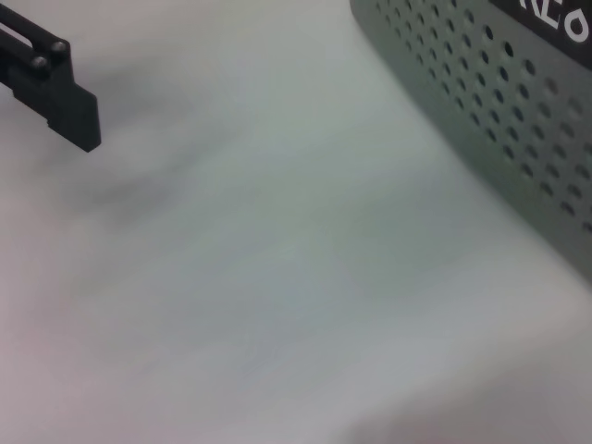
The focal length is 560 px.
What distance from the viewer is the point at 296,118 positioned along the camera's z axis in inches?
11.67

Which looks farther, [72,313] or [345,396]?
[72,313]

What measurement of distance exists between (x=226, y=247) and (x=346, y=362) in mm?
79

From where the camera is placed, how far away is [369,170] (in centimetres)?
27.1

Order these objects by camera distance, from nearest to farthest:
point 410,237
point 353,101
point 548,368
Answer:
point 548,368
point 410,237
point 353,101

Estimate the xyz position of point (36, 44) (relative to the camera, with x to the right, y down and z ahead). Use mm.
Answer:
(-93, -63, 198)

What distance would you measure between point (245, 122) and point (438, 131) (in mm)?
102

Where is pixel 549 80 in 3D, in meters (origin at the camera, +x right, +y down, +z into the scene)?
(0.075, -0.044, 0.171)

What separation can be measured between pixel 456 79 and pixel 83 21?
0.878 ft

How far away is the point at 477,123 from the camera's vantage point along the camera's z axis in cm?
22.4

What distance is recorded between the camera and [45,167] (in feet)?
1.014

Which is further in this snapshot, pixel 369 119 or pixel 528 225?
pixel 369 119

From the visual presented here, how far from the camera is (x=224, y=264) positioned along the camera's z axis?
0.257 m

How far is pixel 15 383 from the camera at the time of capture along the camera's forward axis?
243 mm

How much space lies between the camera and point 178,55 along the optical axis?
340 millimetres

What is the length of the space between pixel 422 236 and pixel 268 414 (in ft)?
0.326

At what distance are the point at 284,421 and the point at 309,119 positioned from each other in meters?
0.153

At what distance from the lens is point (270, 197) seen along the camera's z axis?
27.2 centimetres

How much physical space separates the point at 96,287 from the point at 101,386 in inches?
1.88

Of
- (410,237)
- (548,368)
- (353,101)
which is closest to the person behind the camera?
(548,368)

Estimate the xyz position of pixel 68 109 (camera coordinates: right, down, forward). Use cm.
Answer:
(-7.9, -3.9, 19.1)

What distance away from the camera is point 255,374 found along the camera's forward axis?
227mm

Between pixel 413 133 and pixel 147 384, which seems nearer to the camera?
pixel 147 384
